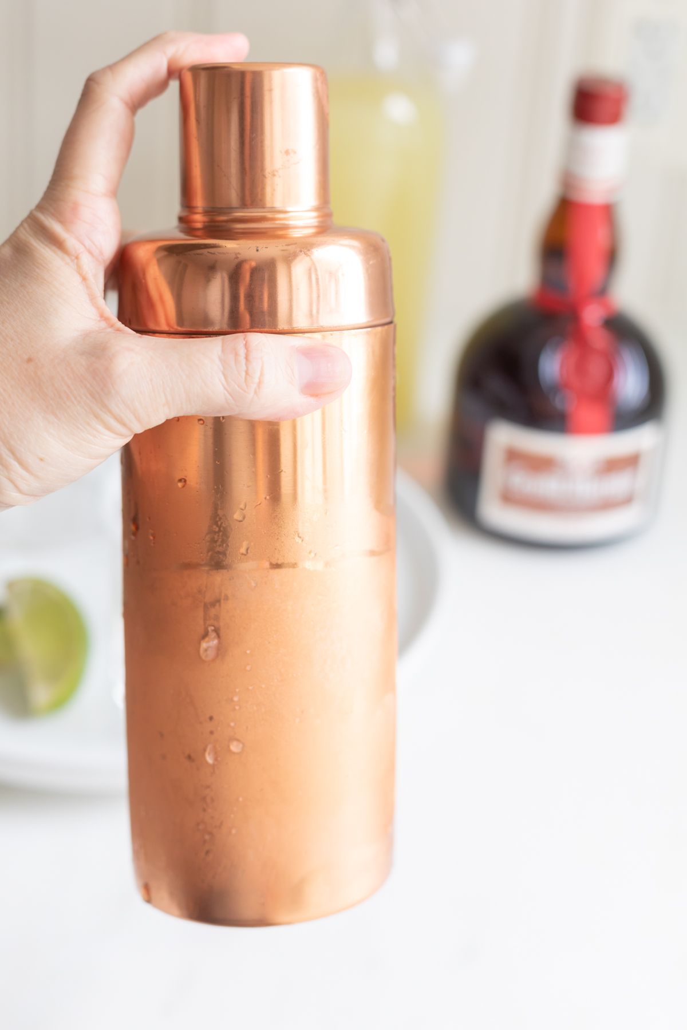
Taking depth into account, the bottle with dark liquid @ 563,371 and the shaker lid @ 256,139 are 37.0 centimeters apart.
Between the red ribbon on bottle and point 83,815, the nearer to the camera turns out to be point 83,815.
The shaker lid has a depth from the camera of 43.5 centimeters.
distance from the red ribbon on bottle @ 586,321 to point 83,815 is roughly 34.8 centimeters
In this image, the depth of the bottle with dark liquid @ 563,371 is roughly 77.9 centimeters.
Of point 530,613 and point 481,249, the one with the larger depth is point 481,249.
